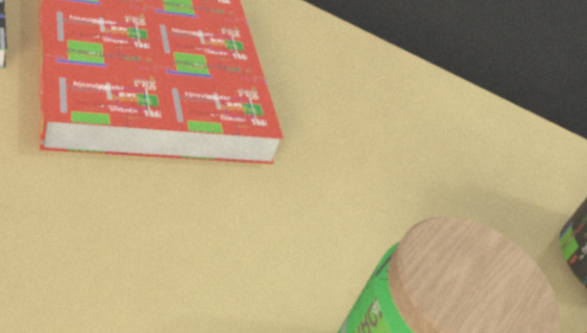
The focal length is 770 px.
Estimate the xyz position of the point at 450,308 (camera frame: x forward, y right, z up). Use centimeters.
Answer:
(33.3, 6.7, -6.1)

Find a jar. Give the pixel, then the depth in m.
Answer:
[445, 316], 0.329 m

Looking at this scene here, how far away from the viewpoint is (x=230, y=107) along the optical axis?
0.524m

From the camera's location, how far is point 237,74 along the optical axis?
55.4 cm

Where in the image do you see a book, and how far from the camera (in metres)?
(147, 55), 0.537 metres

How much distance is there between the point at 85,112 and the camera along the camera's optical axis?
47.8 centimetres

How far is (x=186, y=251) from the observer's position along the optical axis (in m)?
0.456

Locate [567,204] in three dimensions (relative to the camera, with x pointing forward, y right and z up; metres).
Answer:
(0.608, 0.216, -0.030)

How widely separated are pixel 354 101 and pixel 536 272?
280 millimetres

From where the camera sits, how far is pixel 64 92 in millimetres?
484

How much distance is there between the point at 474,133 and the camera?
63.9 centimetres

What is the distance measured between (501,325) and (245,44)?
0.322 metres

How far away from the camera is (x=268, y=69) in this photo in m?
0.613

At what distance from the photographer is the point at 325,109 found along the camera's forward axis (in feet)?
1.965

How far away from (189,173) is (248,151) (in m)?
0.044

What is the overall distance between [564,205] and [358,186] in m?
0.178
